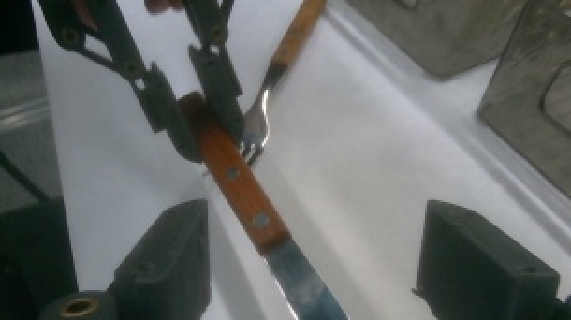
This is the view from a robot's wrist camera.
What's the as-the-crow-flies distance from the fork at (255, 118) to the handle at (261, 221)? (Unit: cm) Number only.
12.0

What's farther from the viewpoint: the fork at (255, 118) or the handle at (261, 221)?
fork

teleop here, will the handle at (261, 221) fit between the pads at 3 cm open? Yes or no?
Yes

